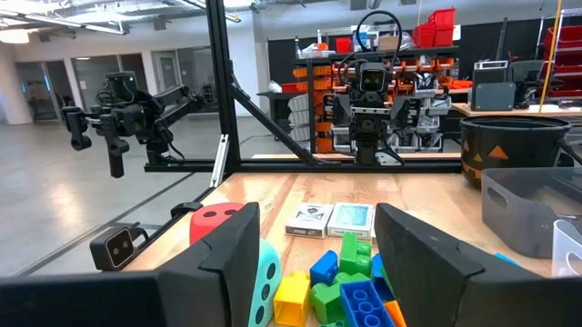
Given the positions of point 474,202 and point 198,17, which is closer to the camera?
point 474,202

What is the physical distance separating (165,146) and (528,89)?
2384 millimetres

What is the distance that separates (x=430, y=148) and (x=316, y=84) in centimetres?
101.5

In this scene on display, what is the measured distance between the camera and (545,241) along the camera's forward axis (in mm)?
372

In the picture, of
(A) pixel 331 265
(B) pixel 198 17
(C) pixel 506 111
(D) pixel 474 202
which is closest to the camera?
(A) pixel 331 265

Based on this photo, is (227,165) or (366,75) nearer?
(366,75)

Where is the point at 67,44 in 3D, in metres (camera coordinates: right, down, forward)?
(-3.688, -1.965, 4.821)

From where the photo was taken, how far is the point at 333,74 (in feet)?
7.758

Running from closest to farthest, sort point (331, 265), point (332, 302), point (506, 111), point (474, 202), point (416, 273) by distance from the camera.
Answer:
point (416, 273), point (332, 302), point (331, 265), point (474, 202), point (506, 111)

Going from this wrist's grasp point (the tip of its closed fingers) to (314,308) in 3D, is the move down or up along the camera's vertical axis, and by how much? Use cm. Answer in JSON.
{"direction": "down", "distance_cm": 13.7}

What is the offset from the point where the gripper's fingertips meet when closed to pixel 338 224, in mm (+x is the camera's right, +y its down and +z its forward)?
(63, 77, 357)

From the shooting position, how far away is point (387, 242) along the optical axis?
9.4cm

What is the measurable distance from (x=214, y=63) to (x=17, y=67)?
6043mm

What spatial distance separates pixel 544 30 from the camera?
3.467m

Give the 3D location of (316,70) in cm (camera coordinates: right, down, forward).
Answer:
(20.5, -76.6, 241.1)

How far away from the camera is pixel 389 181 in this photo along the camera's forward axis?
0.687 meters

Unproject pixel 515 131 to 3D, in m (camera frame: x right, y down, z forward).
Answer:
(0.395, -0.058, 0.518)

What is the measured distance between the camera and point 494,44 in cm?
353.9

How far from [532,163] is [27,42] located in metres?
6.618

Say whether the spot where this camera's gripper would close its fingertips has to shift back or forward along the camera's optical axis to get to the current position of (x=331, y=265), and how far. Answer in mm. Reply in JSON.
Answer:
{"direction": "forward", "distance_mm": 236}

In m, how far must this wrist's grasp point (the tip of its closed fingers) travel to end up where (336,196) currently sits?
0.520

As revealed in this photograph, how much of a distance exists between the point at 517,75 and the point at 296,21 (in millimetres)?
3388

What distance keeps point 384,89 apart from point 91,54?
582.8 centimetres

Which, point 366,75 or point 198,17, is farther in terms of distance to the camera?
point 198,17

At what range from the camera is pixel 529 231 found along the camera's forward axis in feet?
1.235

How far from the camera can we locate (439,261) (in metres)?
0.068

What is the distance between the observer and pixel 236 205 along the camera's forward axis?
0.408m
